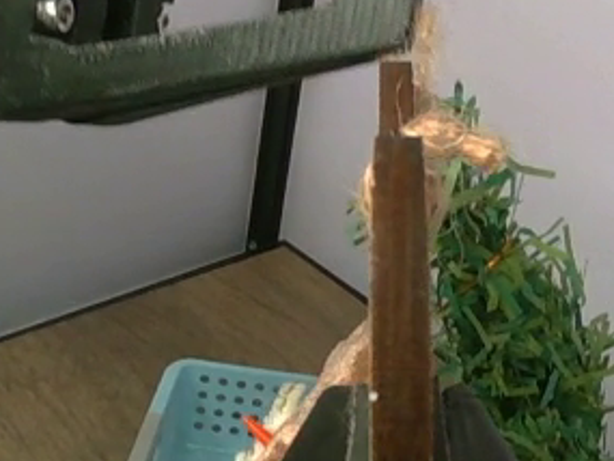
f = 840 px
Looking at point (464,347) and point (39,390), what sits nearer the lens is point (464,347).
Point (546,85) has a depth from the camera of 29.4 inches.
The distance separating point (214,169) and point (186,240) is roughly 3.7 inches.
